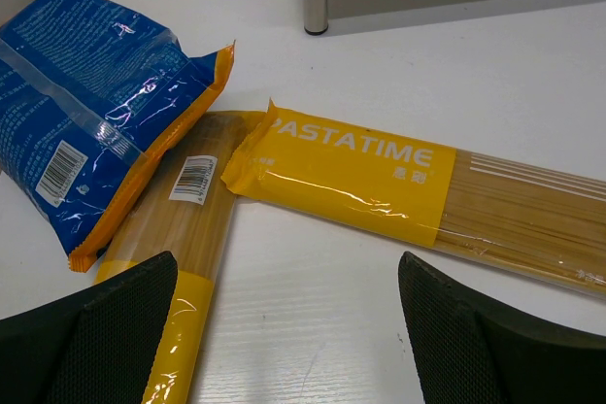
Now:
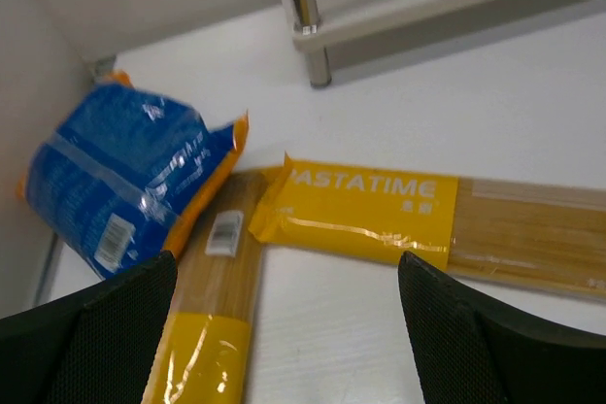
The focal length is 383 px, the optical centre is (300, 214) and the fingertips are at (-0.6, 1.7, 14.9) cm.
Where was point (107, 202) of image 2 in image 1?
[56, 126]
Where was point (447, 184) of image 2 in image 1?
[444, 154]
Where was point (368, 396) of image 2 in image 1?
[336, 371]
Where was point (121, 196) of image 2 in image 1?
[75, 121]
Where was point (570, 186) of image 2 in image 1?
[570, 173]
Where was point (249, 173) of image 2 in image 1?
[226, 115]
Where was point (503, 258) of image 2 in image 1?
[494, 240]
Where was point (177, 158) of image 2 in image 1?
[148, 86]
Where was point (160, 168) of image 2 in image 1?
[126, 94]
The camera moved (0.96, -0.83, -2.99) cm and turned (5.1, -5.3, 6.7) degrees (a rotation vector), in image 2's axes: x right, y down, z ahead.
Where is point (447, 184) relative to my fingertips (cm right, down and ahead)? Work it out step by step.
Match in image 1: (444, 154)
Lens distortion: small
Without the rotation = (444, 154) rotated by (-5.1, 5.3, -6.7) degrees = (478, 168)
Parallax in x = 478 - 447 = 31 px
Pixels from centre = 478 - 300 = 178 px
Depth = (focal length * move right - pixels from centre * move ahead) / parallax = (383 * 0.96 - 178 * (-2.99)) / 31 = (367.68 - (-532.22)) / 31 = 899.9 / 31 = 29.0 cm
Right of the camera = (x - centre x) * depth / focal length = (447 - 300) * 29.0 / 383 = 11.1 cm
Down from the camera = (y - centre y) * depth / focal length = (184 - 214) * 29.0 / 383 = -2.3 cm
From the fingertips = (right, down, depth) - fingertips = (11.1, -2.3, 29.0) - (-0.6, 1.7, 14.9) = (11.7, -4.0, 14.1) cm
Between the fingers? no
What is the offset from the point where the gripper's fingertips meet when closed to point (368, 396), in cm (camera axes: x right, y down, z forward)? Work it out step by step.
Match in image 1: (336, 371)
Lens distortion: small
Without the rotation = (336, 371) rotated by (-5.1, 5.3, -6.7) degrees = (396, 407)
Parallax in x = 396 - 368 = 28 px
Pixels from centre = 396 - 300 = 96 px
Depth = (focal length * move right - pixels from centre * move ahead) / parallax = (383 * 0.96 - 96 * (-2.99)) / 28 = (367.68 - (-287.04)) / 28 = 654.72 / 28 = 23.4 cm
Right of the camera = (x - centre x) * depth / focal length = (368 - 300) * 23.4 / 383 = 4.2 cm
Down from the camera = (y - centre y) * depth / focal length = (396 - 214) * 23.4 / 383 = 11.1 cm
From the fingertips = (right, down, depth) - fingertips = (4.2, 11.1, 23.4) - (-0.6, 1.7, 14.9) = (4.8, 9.4, 8.5) cm
Between the fingers? no
